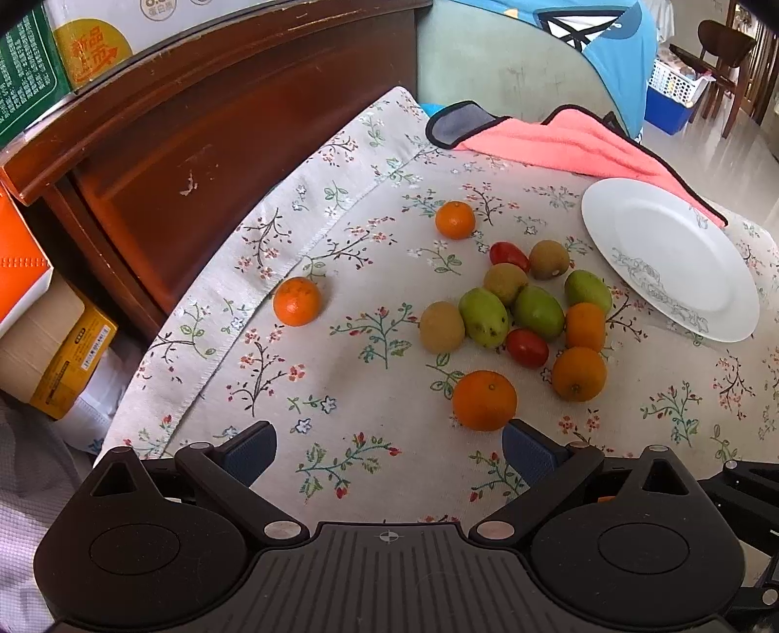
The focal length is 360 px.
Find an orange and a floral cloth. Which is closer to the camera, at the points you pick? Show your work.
Orange: at (485, 396), depth ~ 17.1 cm
Floral cloth: at (350, 390), depth ~ 20.3 cm
Comparison: 17.1 < 20.3
Answer: orange
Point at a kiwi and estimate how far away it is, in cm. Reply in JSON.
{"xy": [550, 260], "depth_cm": 22.5}
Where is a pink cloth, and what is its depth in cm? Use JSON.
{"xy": [574, 141], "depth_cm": 31.0}
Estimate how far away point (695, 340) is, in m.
0.20
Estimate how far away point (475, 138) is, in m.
0.32
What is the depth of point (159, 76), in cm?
12.7
